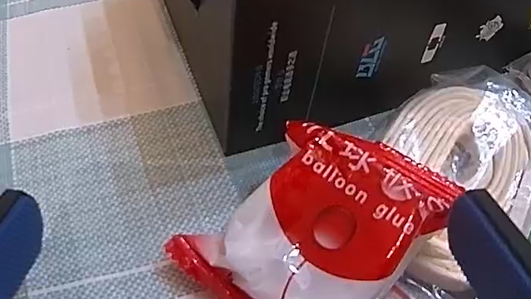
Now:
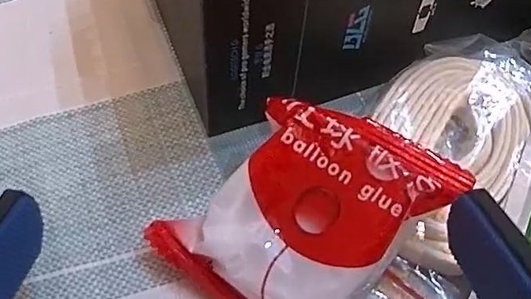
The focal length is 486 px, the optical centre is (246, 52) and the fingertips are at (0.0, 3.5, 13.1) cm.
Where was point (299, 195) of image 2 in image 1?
[318, 212]
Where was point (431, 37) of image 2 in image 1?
[438, 67]
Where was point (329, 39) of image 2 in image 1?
[344, 66]
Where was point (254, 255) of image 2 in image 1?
[275, 269]
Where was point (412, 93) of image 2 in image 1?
[419, 120]
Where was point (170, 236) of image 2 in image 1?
[191, 249]
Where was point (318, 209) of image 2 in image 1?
[335, 226]
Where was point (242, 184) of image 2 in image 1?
[264, 202]
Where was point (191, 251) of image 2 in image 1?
[212, 264]
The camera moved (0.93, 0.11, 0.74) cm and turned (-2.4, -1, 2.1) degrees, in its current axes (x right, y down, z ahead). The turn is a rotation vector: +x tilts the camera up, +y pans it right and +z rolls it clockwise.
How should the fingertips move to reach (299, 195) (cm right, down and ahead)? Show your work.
In image 1: (318, 212)
Lens distortion: small
Corrected for the turn = (318, 212) rotated by (2.4, 1, -2.1) degrees = (331, 187)
Disparity in x = 331 - 299 = 32 px
Pixels from centre = 331 - 246 = 85 px
Depth = (focal length * move right - pixels from centre * move ahead) / disparity = (486 * 0.93 - 85 * 0.74) / 32 = (451.98 - 62.9) / 32 = 389.08 / 32 = 12.2 cm
Right of the camera = (x - centre x) * depth / focal length = (299 - 246) * 12.2 / 486 = 1.3 cm
Down from the camera = (y - centre y) * depth / focal length = (195 - 52) * 12.2 / 486 = 3.6 cm
Offset = (right, down, depth) - fingertips = (1.3, 3.6, 12.2) - (0.0, 3.5, 13.1) = (1.3, 0.1, -0.9) cm
If I closed now, would that point be between the fingertips? yes
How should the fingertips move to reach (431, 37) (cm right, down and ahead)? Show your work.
In image 1: (438, 67)
Lens distortion: too large to triangulate
Depth by eye: about 17.4 cm
Right of the camera: about 7.0 cm
Down from the camera: about -0.6 cm
Offset = (right, down, depth) - fingertips = (7.0, -0.6, 17.4) - (0.0, 3.5, 13.1) = (7.0, -4.1, 4.3) cm
If I closed now, would that point be between the fingertips? no
